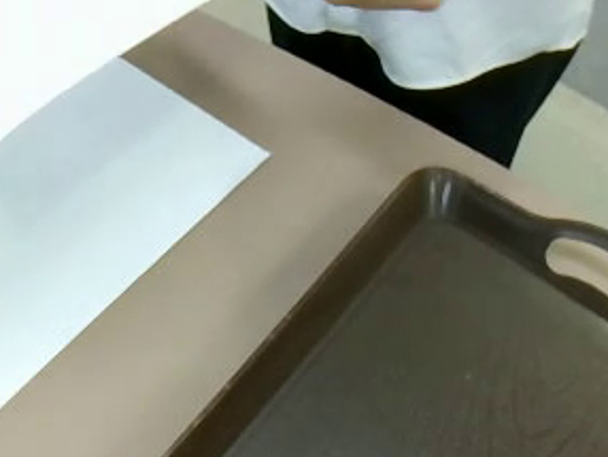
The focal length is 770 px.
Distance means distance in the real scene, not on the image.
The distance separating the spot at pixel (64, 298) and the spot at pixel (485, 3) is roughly 36.1 centimeters.
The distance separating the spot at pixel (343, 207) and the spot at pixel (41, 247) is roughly 19.9 centimeters.
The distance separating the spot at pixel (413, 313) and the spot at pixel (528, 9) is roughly 26.5 centimeters.
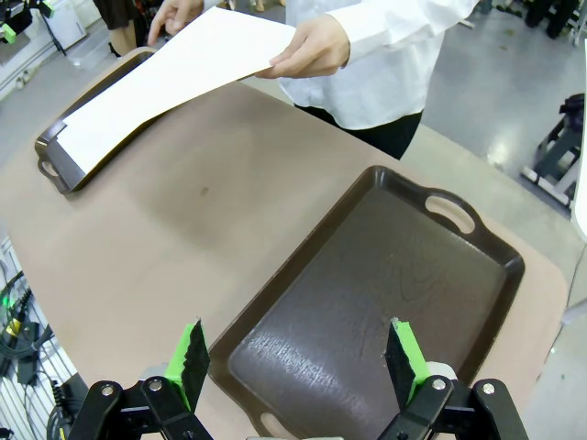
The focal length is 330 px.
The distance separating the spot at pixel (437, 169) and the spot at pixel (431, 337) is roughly 121.4 centimeters.
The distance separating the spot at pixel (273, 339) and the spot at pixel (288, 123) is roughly 33.0 centimeters.
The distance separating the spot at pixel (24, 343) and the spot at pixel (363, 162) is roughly 72.0 centimeters.
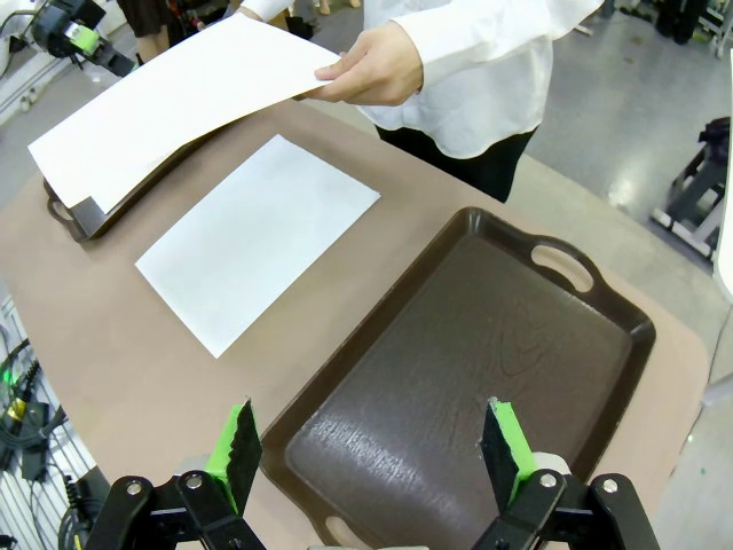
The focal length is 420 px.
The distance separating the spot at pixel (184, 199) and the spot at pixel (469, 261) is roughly 38.1 centimeters.
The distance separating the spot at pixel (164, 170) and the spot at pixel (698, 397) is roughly 74.3 centimeters.
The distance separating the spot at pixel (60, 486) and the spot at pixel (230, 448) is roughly 60.2 centimeters.
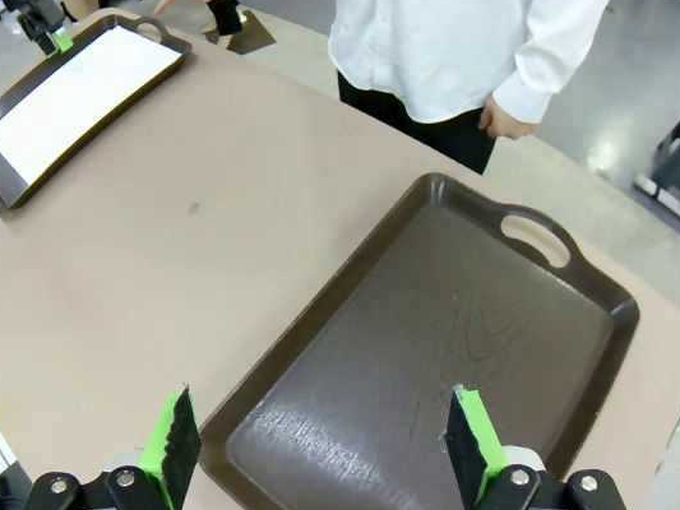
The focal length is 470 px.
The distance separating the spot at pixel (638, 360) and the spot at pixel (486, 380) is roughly 15.8 centimeters.
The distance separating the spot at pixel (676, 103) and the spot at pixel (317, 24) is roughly 161.7 centimeters.
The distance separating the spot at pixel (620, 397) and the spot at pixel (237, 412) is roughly 35.5 centimeters.
